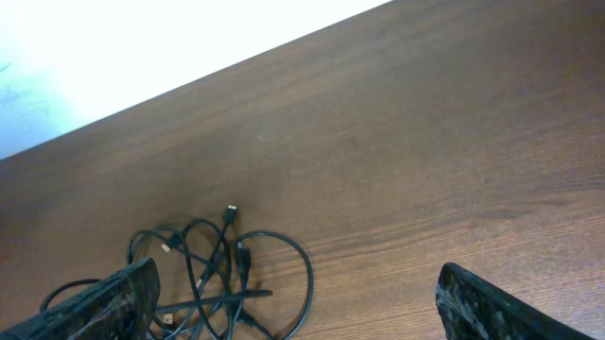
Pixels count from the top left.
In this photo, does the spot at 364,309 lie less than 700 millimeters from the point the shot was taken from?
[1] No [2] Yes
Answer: [2]
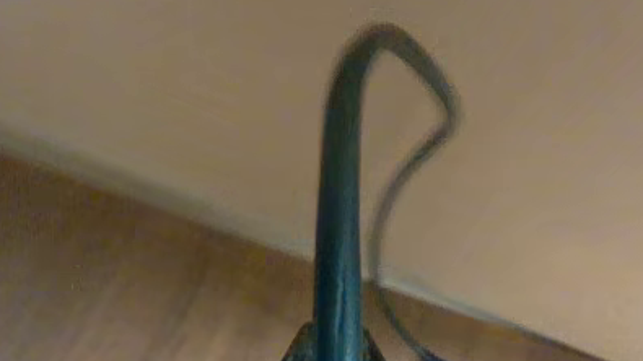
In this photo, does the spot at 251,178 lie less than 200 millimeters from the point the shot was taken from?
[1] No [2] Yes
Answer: [1]
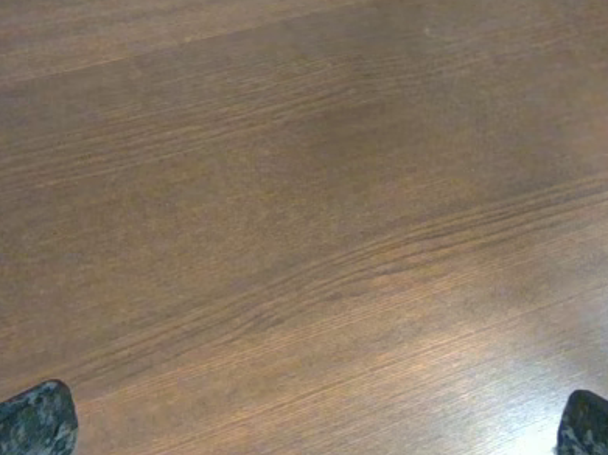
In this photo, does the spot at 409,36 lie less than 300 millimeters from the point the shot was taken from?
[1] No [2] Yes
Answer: [1]
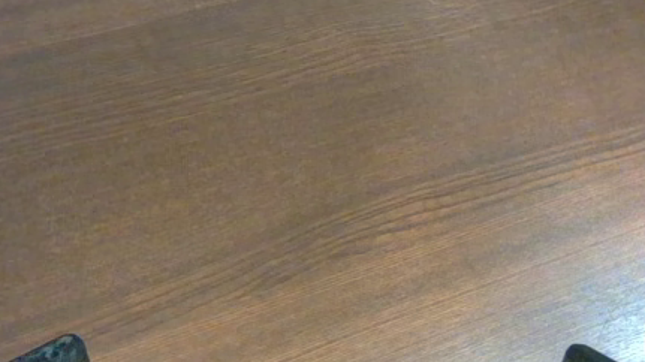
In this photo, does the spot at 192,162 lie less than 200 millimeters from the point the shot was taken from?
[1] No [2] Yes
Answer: [1]
